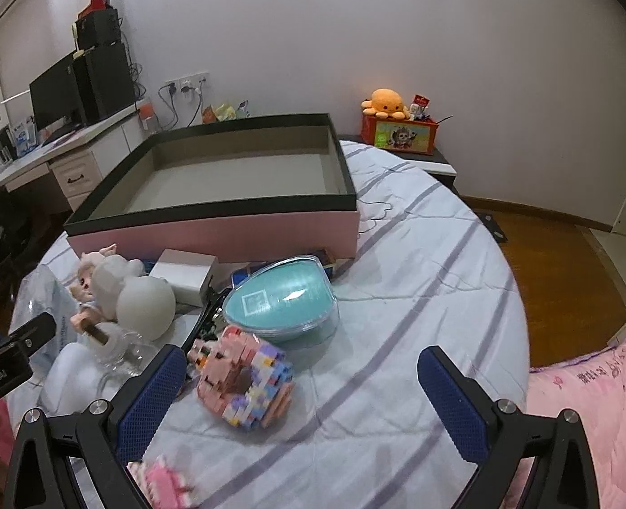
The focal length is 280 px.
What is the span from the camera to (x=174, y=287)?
18.6cm

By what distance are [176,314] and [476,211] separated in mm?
1776

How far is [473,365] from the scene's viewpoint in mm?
152

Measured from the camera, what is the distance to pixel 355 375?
0.15 metres

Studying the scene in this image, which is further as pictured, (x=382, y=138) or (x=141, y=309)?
(x=382, y=138)

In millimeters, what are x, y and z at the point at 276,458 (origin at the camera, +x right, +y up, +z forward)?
(-18, -107, 117)

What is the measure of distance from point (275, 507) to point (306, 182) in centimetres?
30.3

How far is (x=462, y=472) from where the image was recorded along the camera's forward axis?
0.333ft

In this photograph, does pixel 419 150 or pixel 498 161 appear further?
pixel 498 161

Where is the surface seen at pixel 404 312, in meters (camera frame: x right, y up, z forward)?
(0.065, -0.040, 0.186)

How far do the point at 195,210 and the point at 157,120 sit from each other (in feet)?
4.51

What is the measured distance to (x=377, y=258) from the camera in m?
0.23

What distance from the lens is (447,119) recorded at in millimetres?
1209

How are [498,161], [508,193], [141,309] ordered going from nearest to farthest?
1. [141,309]
2. [498,161]
3. [508,193]

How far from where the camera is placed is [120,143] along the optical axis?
3.146 ft

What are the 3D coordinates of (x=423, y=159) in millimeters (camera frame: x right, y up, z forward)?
(486, 418, 1099)

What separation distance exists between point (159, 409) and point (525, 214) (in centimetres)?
219.0

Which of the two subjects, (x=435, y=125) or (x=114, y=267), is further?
(x=435, y=125)

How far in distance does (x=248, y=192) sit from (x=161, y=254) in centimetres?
12.4

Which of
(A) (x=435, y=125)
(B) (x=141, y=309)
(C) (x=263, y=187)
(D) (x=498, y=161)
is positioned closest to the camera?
(B) (x=141, y=309)

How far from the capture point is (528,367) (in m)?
0.15

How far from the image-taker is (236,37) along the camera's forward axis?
95.4 centimetres

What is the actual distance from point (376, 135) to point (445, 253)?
1024mm
